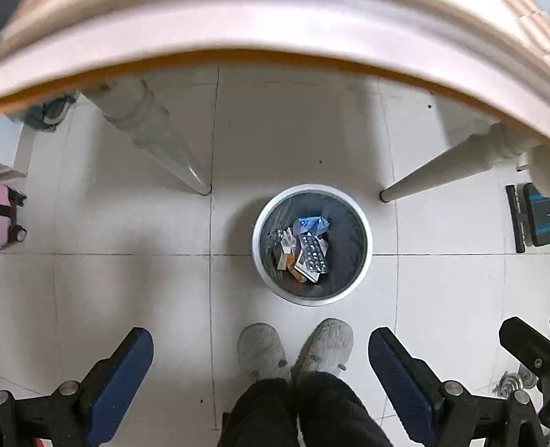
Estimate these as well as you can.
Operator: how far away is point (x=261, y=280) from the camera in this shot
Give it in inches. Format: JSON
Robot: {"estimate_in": 28.0}
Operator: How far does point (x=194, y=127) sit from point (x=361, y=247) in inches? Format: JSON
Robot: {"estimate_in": 22.3}
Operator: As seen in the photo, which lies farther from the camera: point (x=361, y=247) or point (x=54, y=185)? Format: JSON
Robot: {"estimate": "point (x=54, y=185)"}
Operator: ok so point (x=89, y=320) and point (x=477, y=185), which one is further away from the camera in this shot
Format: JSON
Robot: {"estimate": "point (x=477, y=185)"}
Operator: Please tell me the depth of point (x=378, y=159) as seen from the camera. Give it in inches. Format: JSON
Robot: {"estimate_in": 30.5}
